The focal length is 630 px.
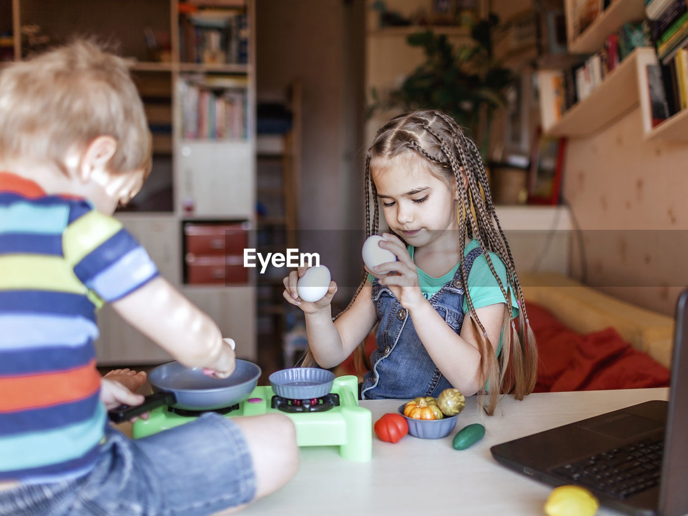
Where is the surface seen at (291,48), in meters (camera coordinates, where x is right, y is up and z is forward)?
(-0.40, 1.60, 4.83)

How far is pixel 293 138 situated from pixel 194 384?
3.43 metres

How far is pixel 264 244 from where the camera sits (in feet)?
13.7

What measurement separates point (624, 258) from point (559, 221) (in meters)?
0.51

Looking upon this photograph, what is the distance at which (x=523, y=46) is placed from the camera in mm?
3362

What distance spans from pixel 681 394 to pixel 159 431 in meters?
0.56

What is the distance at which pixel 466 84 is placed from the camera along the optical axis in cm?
311

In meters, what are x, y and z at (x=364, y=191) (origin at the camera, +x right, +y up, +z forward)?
(0.04, 0.13, 1.23)

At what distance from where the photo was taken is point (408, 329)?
3.88 ft

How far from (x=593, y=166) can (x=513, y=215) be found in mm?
369

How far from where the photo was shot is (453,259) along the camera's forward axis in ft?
3.83

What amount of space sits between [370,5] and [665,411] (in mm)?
3531

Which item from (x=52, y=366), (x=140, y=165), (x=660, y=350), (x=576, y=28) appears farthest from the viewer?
(x=576, y=28)

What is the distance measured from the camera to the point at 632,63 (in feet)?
6.18

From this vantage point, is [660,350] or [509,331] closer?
[509,331]

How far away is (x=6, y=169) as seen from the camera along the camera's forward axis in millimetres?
588

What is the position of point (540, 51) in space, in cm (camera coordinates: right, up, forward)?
(82, 87, 265)

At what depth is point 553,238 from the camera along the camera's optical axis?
9.09 feet

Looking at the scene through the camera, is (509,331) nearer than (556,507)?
No

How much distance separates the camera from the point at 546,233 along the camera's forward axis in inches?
110

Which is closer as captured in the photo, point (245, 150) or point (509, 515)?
point (509, 515)

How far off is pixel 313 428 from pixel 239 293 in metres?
2.63

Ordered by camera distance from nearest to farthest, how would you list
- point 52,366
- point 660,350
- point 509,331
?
point 52,366 → point 509,331 → point 660,350
